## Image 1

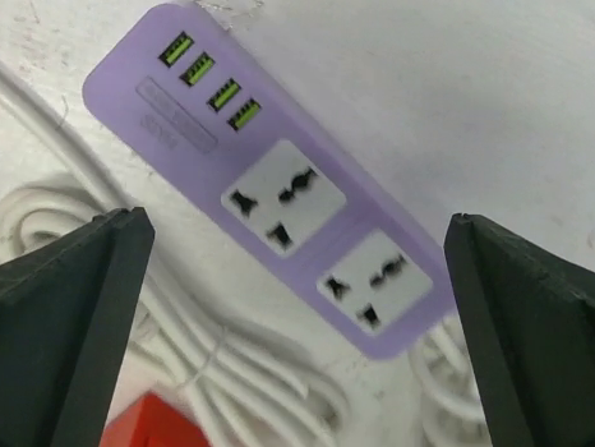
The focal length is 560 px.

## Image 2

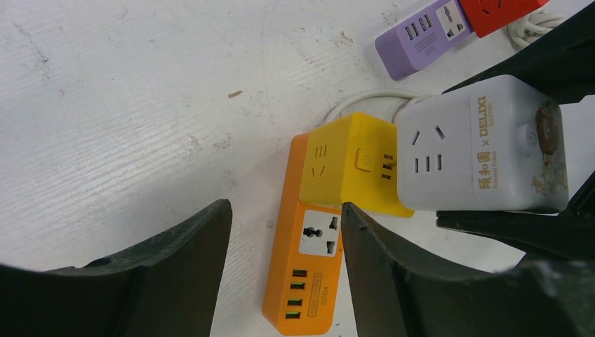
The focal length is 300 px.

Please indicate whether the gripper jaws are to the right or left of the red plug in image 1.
right

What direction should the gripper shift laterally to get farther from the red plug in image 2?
left

